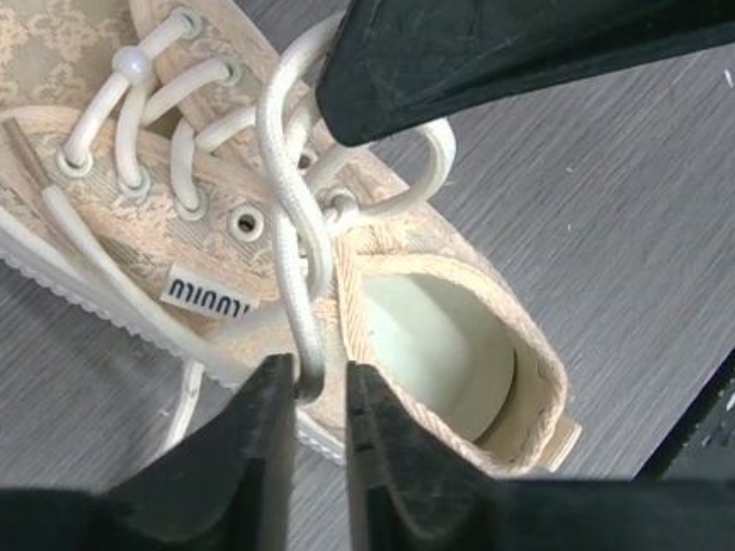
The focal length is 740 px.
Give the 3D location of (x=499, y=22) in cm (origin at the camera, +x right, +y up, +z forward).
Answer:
(2.2, 4.2, 12.3)

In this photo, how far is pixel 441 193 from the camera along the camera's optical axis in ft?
0.93

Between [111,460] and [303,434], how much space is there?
6.4 centimetres

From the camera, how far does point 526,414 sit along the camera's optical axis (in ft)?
0.73

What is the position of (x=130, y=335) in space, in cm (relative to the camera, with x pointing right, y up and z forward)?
(-7.9, -2.0, 23.9)

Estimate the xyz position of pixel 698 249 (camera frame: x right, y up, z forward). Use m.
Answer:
(0.149, 0.012, 0.340)

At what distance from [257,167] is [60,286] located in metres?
0.07

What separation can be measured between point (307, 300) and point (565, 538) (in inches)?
4.14

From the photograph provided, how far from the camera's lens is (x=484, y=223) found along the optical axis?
0.962 feet

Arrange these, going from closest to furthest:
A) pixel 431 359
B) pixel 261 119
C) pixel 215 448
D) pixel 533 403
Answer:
pixel 215 448 < pixel 261 119 < pixel 533 403 < pixel 431 359

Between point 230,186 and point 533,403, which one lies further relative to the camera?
point 533,403

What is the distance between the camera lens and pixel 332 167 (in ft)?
0.51

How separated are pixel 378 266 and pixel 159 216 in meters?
0.06

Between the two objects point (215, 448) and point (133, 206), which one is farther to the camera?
point (133, 206)

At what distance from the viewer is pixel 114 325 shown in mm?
237

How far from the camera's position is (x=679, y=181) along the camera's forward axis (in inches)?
13.14

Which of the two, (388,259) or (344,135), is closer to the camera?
(344,135)

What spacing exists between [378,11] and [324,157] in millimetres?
41

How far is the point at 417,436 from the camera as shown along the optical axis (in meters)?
0.10

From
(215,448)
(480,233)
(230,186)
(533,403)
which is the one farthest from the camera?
(480,233)

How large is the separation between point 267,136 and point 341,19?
2.5 cm

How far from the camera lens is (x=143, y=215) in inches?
7.39

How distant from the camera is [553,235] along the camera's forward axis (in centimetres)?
30.7
